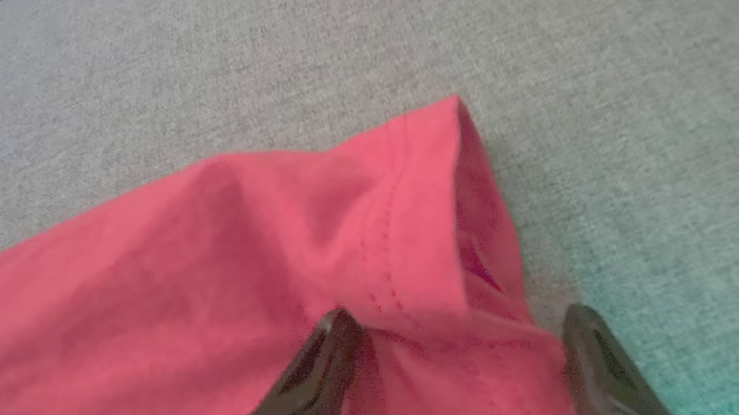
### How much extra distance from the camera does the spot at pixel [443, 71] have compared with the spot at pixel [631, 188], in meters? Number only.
0.035

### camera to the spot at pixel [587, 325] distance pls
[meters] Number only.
0.087

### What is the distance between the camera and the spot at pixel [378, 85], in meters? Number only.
0.143

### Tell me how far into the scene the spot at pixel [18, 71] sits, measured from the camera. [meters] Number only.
0.223

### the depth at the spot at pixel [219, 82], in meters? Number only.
0.167

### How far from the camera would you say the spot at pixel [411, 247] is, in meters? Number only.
0.091

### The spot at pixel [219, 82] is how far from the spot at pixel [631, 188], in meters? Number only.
0.121

